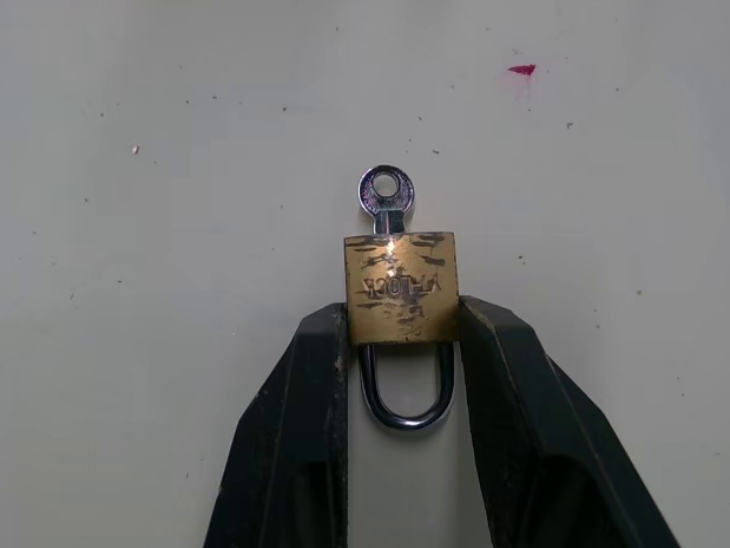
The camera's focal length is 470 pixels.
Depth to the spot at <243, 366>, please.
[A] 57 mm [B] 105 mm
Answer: [B]
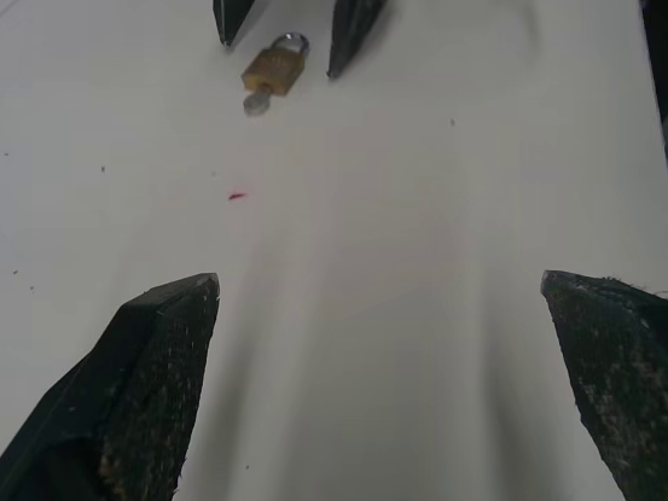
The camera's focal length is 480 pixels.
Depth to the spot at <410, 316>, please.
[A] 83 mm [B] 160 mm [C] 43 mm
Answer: [B]
